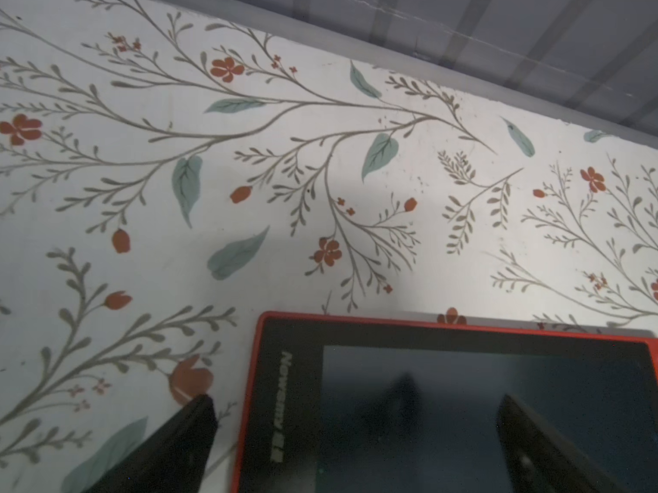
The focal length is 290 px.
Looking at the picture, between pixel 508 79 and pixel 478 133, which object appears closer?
pixel 478 133

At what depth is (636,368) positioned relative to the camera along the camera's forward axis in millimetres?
138

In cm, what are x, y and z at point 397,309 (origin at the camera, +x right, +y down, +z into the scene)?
(3.3, 2.8, 13.7)

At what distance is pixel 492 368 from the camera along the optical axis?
13.3 cm

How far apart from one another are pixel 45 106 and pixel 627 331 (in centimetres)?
31.4

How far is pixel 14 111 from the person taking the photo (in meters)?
0.141

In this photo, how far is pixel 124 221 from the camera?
133 millimetres

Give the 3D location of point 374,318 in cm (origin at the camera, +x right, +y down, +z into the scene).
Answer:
(2.2, 3.1, 13.4)

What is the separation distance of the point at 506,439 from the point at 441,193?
111 millimetres

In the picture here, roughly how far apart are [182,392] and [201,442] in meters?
0.031

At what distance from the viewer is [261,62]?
167 millimetres

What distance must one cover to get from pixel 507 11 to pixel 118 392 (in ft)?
0.917

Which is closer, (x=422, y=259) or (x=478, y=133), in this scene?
(x=422, y=259)

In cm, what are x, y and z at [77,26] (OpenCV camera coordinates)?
(-12.6, -10.5, 15.8)

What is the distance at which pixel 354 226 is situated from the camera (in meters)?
0.146

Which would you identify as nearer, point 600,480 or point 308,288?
point 600,480

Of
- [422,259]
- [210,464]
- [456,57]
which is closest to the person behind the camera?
[210,464]

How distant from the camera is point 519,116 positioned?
184mm

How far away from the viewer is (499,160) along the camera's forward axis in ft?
0.562

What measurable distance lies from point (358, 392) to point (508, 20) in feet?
0.762

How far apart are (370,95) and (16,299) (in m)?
0.183

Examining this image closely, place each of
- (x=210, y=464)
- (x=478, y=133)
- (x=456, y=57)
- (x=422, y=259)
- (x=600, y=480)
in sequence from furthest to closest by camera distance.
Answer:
(x=456, y=57) > (x=478, y=133) > (x=422, y=259) > (x=210, y=464) > (x=600, y=480)

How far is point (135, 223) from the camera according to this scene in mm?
134
